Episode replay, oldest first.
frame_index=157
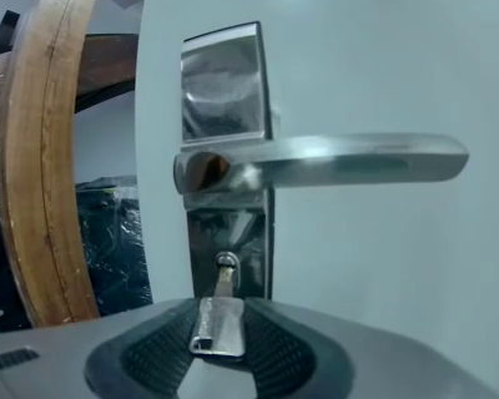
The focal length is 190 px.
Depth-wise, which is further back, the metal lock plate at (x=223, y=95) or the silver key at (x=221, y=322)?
the metal lock plate

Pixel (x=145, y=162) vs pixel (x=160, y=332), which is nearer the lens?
pixel (x=160, y=332)

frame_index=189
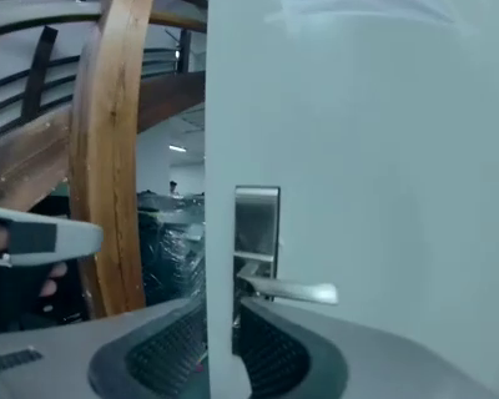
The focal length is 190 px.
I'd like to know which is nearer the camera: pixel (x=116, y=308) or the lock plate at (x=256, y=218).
the lock plate at (x=256, y=218)

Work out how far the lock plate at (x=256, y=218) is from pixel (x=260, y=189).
4.2 centimetres

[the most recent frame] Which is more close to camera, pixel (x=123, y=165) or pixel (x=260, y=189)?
pixel (x=260, y=189)

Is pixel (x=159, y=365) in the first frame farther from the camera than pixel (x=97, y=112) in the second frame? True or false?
false

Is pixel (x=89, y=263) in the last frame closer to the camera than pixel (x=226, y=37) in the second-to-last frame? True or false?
false

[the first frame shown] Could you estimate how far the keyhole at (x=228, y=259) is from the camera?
13.8 centimetres

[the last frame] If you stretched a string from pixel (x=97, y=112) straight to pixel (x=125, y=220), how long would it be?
29.9 centimetres

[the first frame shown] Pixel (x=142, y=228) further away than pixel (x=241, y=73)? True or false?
true

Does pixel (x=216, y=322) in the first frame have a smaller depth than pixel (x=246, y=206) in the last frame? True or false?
true

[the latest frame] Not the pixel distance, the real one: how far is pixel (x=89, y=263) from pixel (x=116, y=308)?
15.4 centimetres

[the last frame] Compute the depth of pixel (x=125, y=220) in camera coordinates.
45.2 centimetres

